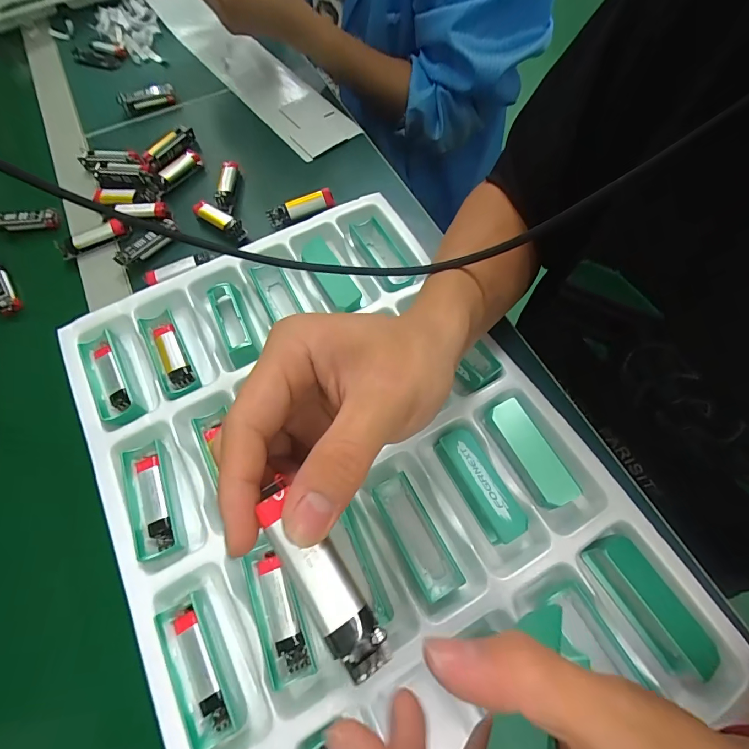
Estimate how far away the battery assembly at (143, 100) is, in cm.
48.2
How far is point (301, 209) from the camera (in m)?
0.399
